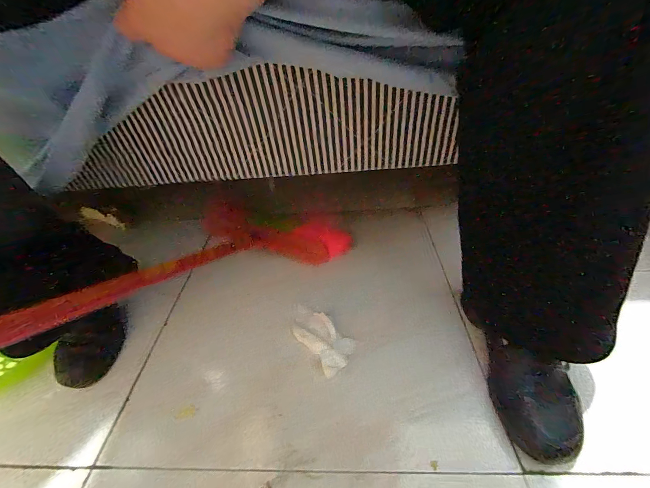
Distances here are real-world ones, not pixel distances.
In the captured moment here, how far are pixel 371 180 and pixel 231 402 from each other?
454 mm

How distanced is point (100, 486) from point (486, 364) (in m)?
0.52

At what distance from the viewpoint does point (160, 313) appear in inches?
19.22

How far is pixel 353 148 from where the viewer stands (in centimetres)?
39.6

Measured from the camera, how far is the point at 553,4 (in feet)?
0.73

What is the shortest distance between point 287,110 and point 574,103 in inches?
11.61

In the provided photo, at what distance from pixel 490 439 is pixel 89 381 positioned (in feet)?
1.82

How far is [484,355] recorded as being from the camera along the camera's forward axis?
0.40 m

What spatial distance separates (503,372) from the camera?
37.2 cm

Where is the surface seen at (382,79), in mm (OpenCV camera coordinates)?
(70, -199, 335)

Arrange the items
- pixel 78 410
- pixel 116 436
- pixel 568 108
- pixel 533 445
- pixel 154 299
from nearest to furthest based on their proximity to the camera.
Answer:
pixel 568 108 → pixel 533 445 → pixel 116 436 → pixel 78 410 → pixel 154 299

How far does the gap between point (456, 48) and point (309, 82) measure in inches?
6.41

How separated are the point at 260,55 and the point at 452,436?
0.53 m

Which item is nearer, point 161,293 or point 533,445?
point 533,445

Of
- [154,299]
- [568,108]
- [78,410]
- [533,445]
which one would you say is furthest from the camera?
[154,299]

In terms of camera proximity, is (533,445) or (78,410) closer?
(533,445)

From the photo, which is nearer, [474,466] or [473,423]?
[474,466]

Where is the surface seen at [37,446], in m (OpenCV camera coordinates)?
(-0.388, 0.273, 0.373)

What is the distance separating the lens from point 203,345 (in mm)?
511

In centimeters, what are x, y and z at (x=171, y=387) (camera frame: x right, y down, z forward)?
(-24.3, 22.8, 43.8)

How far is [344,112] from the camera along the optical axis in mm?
363

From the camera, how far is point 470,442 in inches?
13.99

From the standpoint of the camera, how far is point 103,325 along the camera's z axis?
44.6 centimetres
